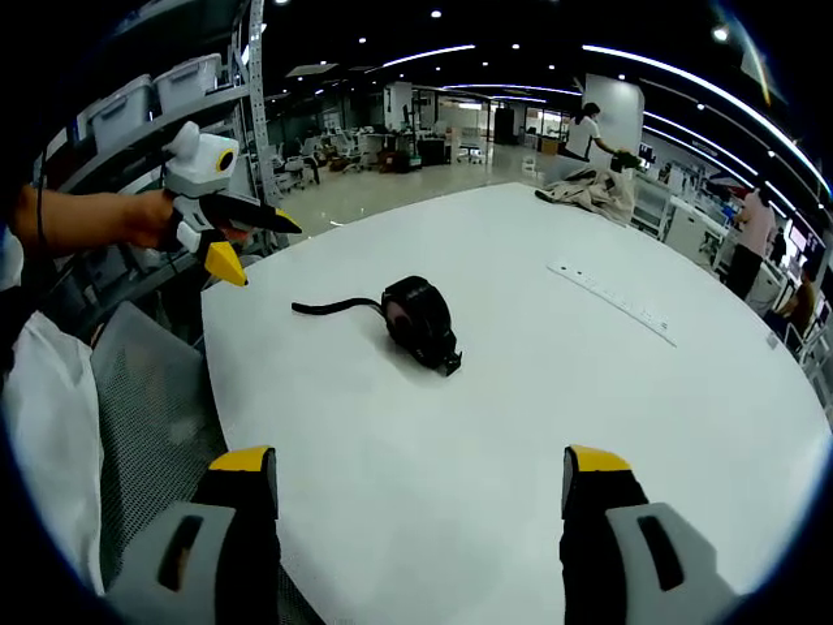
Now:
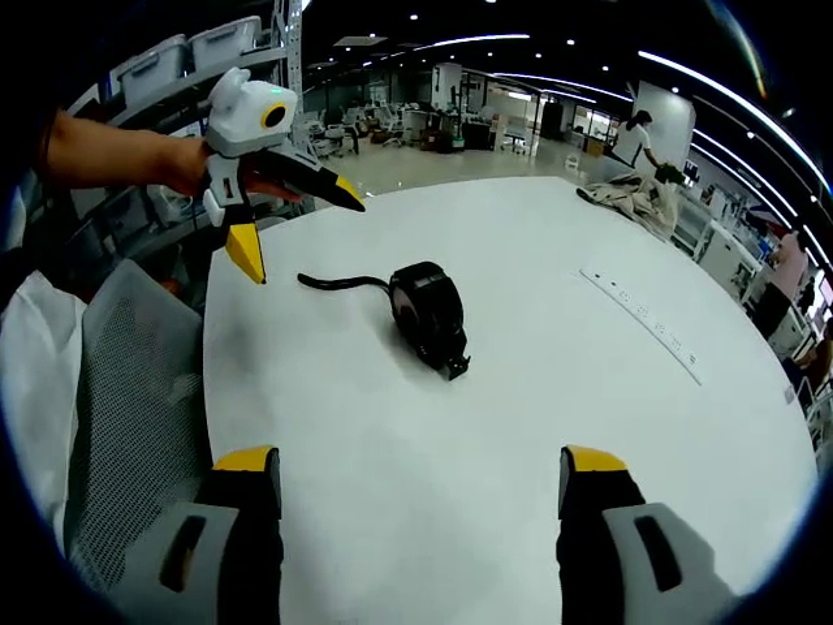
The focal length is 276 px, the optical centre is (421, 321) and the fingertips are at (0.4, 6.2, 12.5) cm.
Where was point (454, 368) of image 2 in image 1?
[449, 365]
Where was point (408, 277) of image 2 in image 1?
[399, 291]
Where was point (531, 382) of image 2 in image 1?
[519, 369]
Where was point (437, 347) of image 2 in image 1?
[433, 348]
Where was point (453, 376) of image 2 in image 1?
[449, 372]
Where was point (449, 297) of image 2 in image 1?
[437, 303]
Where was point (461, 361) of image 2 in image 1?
[454, 357]
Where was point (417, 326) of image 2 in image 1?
[412, 332]
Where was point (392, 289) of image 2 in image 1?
[385, 304]
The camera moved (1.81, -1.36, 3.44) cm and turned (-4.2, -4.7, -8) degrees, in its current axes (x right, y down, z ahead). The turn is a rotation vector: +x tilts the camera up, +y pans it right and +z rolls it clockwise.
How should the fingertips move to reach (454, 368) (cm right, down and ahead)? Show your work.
Match in image 1: (449, 365)
Lens distortion: small
Without the rotation = (449, 365) rotated by (4.2, 4.7, 8) degrees = (467, 350)
Shift in y = 350 − 368 = -18 px
Pixels from centre = 350 − 321 = 29 px
Depth = (focal length × move down − pixels from centre × move ahead) ÷ shift = (276 × (-1.36) − 29 × 3.44) ÷ (-18) = (-375.36 − 99.76) ÷ (-18) = -475.12 ÷ (-18) = 26.4 cm
Right of the camera = (x − centre x) × depth ÷ focal length = (454 − 421) × 26.4 ÷ 276 = 3.2 cm
Down from the camera = (y − centre y) × depth ÷ focal length = (368 − 321) × 26.4 ÷ 276 = 4.5 cm
Offset = (right, down, depth) − fingertips = (3.2, 4.5, 26.4) − (0.4, 6.2, 12.5) = (2.8, -1.7, 13.9) cm
Would closing now pinch that exact spot? no
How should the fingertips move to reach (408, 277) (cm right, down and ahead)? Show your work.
Match in image 1: (399, 291)
Lens distortion: small
Without the rotation = (399, 291) rotated by (4.2, 4.7, 8) degrees = (427, 269)
Shift in x = 427 − 408 = 19 px
Pixels from centre = 427 − 421 = 6 px
Depth = (focal length × move right − pixels from centre × move ahead) ÷ shift = (276 × 1.81 − 6 × 3.44) ÷ 19 = (499.56 − 20.64) ÷ 19 = 478.92 ÷ 19 = 25.2 cm
Right of the camera = (x − centre x) × depth ÷ focal length = (408 − 421) × 25.2 ÷ 276 = -1.2 cm
Down from the camera = (y − centre y) × depth ÷ focal length = (277 − 321) × 25.2 ÷ 276 = -4.0 cm
Offset = (right, down, depth) − fingertips = (-1.2, -4.0, 25.2) − (0.4, 6.2, 12.5) = (-1.6, -10.2, 12.7) cm
Would closing now pinch that exact spot? no
